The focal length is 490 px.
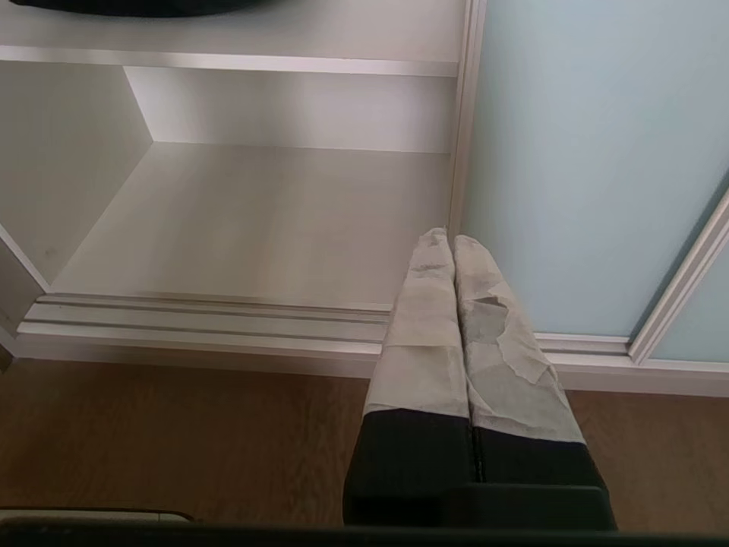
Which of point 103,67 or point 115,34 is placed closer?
point 115,34

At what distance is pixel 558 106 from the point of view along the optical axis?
0.50 metres

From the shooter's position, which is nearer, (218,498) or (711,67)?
(711,67)

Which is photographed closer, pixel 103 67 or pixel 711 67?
pixel 711 67

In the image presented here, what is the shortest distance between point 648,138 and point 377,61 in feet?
1.01

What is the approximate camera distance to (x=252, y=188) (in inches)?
43.73

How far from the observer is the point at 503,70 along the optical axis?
47.7 centimetres

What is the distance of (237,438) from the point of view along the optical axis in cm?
82.3

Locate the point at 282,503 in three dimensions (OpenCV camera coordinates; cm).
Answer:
(-12.1, 34.3, 75.1)

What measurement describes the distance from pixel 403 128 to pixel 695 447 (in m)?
0.85

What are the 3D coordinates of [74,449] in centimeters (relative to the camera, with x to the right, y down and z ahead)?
(-45.9, 28.0, 82.6)

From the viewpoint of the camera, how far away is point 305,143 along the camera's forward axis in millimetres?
1207

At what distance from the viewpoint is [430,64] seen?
545mm

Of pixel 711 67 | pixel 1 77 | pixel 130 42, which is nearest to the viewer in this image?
pixel 711 67

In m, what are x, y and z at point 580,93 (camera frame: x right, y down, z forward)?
(0.219, -0.181, 0.484)

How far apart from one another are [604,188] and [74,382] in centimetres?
91.3

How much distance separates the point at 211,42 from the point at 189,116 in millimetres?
647

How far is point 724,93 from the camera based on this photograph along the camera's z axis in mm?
465

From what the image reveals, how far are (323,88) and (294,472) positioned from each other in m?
0.78

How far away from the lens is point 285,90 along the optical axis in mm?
1110

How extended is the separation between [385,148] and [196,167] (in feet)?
1.44

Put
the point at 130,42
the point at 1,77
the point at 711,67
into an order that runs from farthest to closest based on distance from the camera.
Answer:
the point at 1,77 → the point at 130,42 → the point at 711,67

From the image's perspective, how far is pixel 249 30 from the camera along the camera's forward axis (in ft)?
2.01
